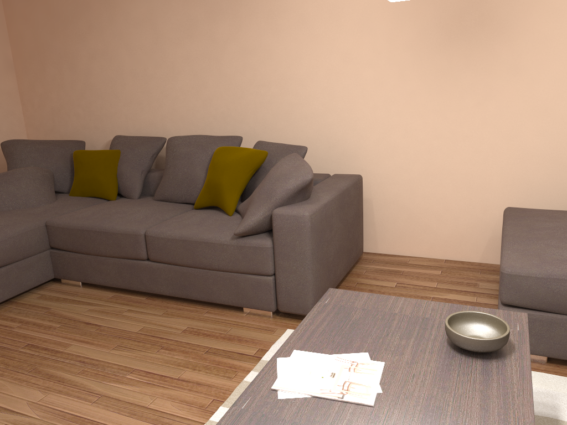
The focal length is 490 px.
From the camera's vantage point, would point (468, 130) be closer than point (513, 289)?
No

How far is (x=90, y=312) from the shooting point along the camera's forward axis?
3529 millimetres

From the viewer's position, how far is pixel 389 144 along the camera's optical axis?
4.11 meters

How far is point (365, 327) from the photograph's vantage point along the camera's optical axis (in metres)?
1.97

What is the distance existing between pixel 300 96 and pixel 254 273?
1.82 metres

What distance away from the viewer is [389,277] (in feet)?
12.7

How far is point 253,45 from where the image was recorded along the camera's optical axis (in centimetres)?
438

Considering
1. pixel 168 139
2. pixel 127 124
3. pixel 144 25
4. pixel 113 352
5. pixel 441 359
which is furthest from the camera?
pixel 127 124

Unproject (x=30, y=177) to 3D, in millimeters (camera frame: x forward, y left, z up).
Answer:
(4391, 2261, 314)

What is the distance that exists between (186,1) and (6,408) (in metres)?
3.62

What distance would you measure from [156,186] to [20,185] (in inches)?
45.3

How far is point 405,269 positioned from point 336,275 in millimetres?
751

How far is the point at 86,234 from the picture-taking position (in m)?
3.78

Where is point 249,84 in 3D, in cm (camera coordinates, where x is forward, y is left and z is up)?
(449, 31, 117)

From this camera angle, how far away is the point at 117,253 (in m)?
3.69

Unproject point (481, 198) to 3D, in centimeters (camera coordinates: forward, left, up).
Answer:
(392, -158, 11)

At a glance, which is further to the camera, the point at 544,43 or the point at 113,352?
the point at 544,43

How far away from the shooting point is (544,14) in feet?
11.3

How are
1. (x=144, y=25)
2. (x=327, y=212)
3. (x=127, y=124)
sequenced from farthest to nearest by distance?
(x=127, y=124), (x=144, y=25), (x=327, y=212)

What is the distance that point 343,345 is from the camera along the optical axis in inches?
72.8

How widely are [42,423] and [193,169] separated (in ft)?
7.44

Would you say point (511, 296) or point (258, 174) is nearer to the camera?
point (511, 296)

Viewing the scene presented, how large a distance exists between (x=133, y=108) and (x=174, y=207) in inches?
61.9
